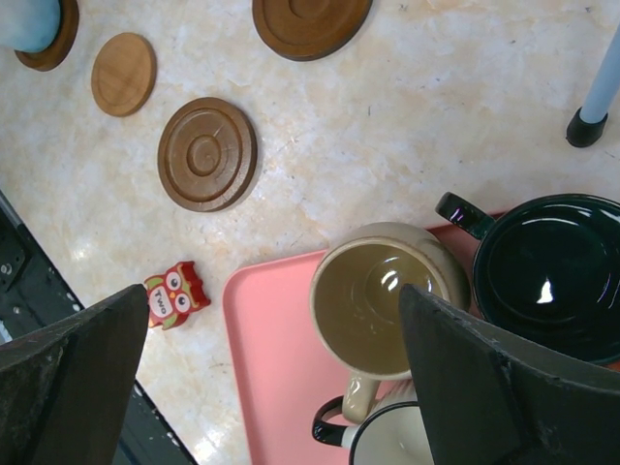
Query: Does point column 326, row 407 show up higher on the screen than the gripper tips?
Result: No.
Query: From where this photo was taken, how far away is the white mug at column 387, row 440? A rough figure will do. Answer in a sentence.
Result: In camera coordinates, the white mug at column 387, row 440 has a depth of 9 inches.
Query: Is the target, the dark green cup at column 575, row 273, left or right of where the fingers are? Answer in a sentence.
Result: For alignment with the dark green cup at column 575, row 273, the direction of travel is right.
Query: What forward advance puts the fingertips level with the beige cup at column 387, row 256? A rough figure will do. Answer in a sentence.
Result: Projected onto the approach axis, the distance from the fingertips to the beige cup at column 387, row 256 comes to 3 inches.
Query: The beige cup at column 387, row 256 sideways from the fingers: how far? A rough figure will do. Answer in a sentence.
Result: The sideways correction needed to align the end effector with the beige cup at column 387, row 256 is 3 inches to the right.
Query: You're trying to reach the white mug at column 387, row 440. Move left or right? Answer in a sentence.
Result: To center on the white mug at column 387, row 440, the arm must translate right.
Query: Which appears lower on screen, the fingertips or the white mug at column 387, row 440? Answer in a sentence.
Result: In the photo, the white mug at column 387, row 440 appears lower than the fingertips.
